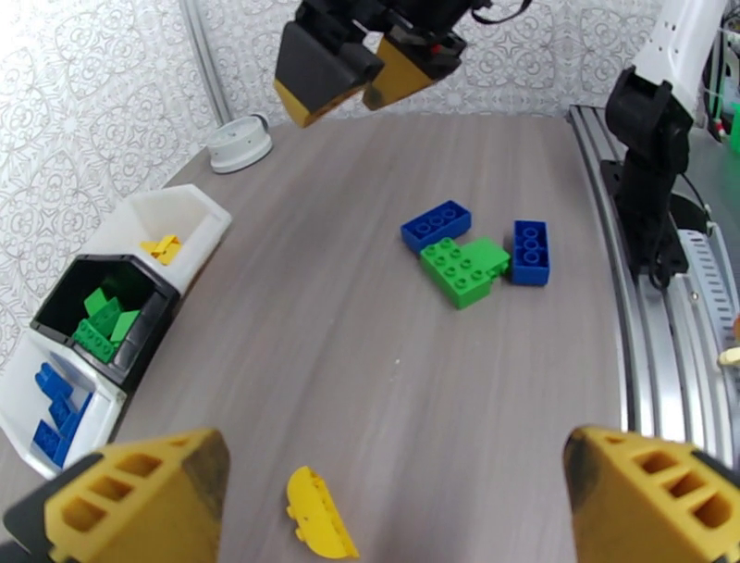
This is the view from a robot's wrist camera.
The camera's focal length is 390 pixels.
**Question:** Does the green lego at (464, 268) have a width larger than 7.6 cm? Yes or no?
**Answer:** No.

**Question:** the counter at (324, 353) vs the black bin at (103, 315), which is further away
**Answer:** The black bin.

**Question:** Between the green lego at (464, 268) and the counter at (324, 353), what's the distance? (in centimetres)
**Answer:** 13.5 cm.

